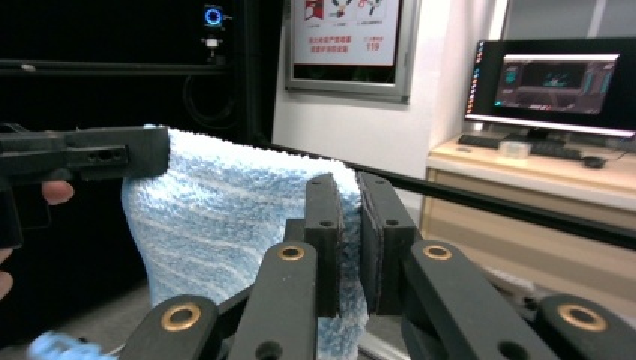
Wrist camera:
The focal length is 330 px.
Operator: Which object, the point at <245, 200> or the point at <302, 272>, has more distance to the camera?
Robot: The point at <245, 200> sits farther back.
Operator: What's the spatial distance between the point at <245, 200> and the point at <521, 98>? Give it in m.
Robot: approx 1.56 m
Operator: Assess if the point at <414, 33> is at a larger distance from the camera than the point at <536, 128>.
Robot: no
